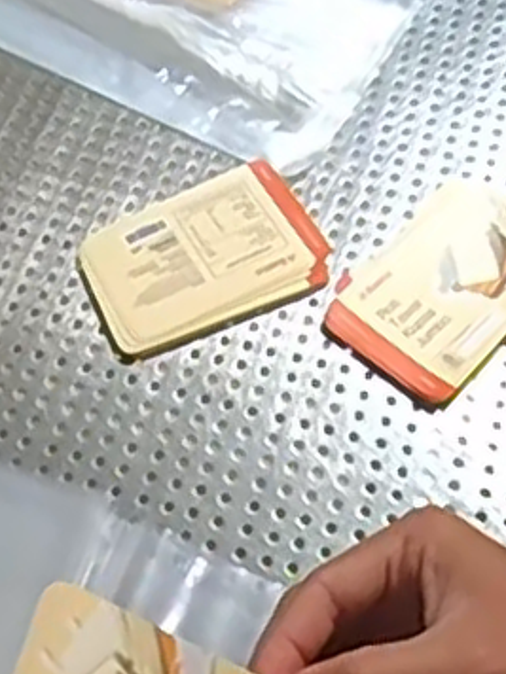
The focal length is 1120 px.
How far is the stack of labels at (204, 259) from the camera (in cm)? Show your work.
Endpoints: (94, 306), (308, 213)
Actual span: about 14.1 cm
Span in pixels = sqrt((308 - 94)^2 + (306 - 213)^2) = 233 px
Depth = focal length * actual span / span in pixels = 1120 * 14.1 / 233 = 67.8 cm
